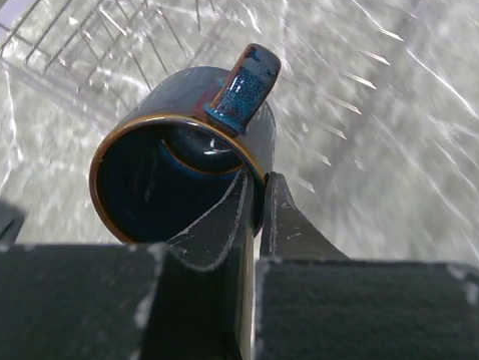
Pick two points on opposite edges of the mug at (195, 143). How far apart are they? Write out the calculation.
Actual span: about 7.5 cm
Endpoints: (92, 198), (267, 106)
Apparent span = sqrt((267 - 92)^2 + (198 - 106)^2) = 198 px
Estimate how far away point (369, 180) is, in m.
0.389
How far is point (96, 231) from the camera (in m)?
0.426
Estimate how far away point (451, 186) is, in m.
0.373
